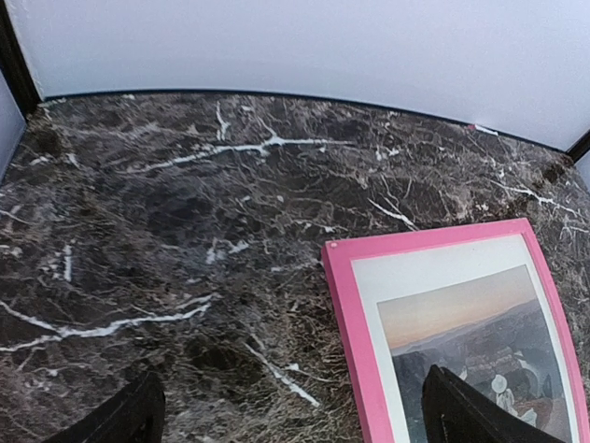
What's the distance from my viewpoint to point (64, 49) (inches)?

About 12.5 in.

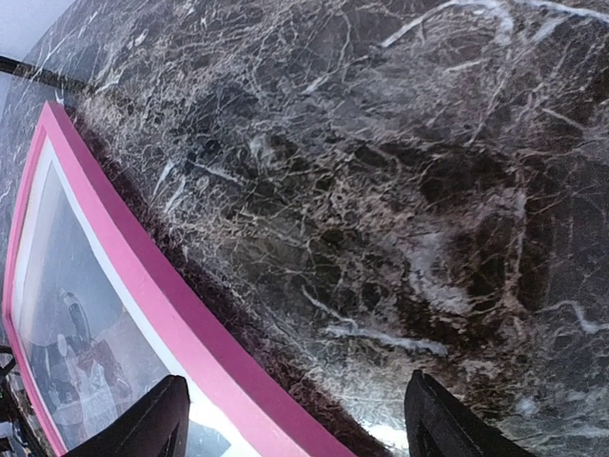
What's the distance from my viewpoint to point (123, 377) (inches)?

About 7.4 in.

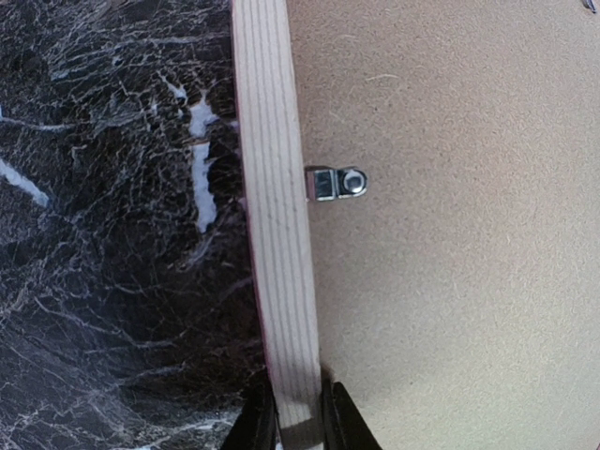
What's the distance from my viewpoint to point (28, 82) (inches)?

About 3.0 in.

